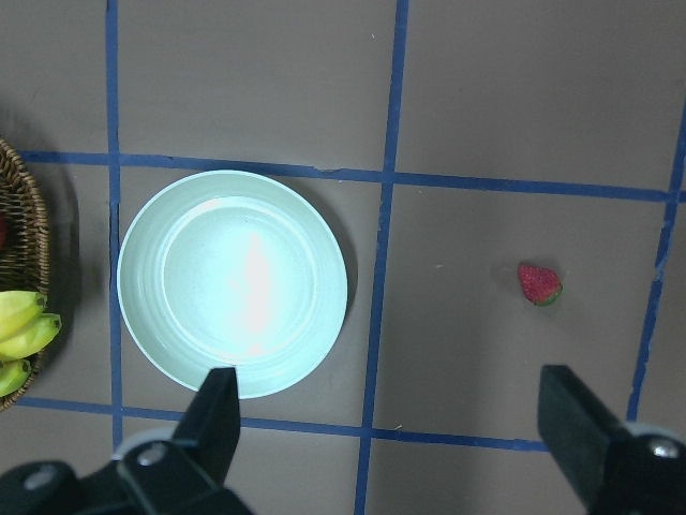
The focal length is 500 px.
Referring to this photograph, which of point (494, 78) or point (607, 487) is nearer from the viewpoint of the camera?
point (607, 487)

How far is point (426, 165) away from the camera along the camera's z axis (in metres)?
0.421

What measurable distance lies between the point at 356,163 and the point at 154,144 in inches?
6.81

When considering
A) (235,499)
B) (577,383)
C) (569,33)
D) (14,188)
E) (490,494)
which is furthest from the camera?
(490,494)

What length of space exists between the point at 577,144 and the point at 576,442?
348 millimetres

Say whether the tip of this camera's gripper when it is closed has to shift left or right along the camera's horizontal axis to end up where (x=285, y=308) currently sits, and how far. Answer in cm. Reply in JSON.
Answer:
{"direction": "left", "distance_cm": 6.9}

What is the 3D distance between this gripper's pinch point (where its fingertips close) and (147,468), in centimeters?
8.2

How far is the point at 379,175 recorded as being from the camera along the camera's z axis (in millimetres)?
424

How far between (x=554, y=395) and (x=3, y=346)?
41.2 cm

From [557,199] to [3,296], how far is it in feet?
1.445

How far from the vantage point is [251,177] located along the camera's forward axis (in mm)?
408

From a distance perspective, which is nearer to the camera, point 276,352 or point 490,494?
point 276,352

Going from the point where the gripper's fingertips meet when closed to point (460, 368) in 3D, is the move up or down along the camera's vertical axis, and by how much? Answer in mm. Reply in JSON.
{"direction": "down", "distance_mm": 63}

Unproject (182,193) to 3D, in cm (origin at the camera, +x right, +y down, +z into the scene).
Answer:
(-14.0, -5.2, 41.7)

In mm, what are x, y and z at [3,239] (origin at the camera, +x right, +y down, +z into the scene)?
(-301, -14, 432)

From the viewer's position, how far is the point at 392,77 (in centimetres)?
40.9

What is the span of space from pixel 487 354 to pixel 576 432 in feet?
1.113

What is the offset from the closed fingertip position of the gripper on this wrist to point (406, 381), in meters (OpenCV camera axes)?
(0.039, 0.076, 0.299)

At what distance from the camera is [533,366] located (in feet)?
1.476

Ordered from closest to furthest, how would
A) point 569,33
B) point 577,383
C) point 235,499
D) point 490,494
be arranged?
1. point 235,499
2. point 577,383
3. point 569,33
4. point 490,494

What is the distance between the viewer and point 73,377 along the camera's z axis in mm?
473

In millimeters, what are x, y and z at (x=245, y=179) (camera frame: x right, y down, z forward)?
(-86, -62, 410)

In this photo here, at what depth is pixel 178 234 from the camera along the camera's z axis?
43.2 cm

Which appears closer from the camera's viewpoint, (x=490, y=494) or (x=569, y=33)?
(x=569, y=33)

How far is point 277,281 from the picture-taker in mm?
439

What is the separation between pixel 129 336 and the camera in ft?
1.517

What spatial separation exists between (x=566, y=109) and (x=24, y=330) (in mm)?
462
